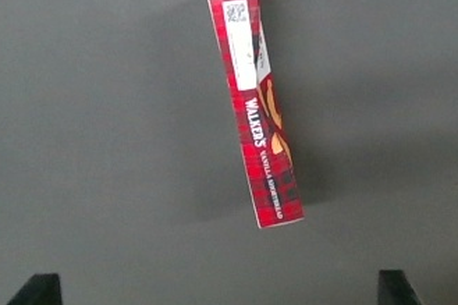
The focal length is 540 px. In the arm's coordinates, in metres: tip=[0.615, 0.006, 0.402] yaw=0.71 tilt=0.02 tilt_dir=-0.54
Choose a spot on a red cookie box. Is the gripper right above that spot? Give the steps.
Red cookie box: pixel (256, 106)
Where the gripper would land: (236, 99)
Offset right in the image ≈ 0.017 m
Offset up in the image ≈ -0.007 m
Image right, in the arm's axes = (cos(yaw), sin(yaw)) = (cos(0.71), sin(0.71)) = (0.758, 0.652)
Image up, in the arm's axes = (-sin(yaw), cos(yaw)) = (-0.652, 0.758)
Move = offset right × image right + offset up × image up = 0.017 × (0.758, 0.652) + (-0.007) × (-0.652, 0.758) = (0.017, 0.006) m
Target = tip + move = (0.615, 0.006) + (0.017, 0.006) = (0.632, 0.012) m
Length of the move = √(0.017² + 0.006²) = 0.018 m
Lined up (within 0.02 m)? 0.018 < 0.02, so yes
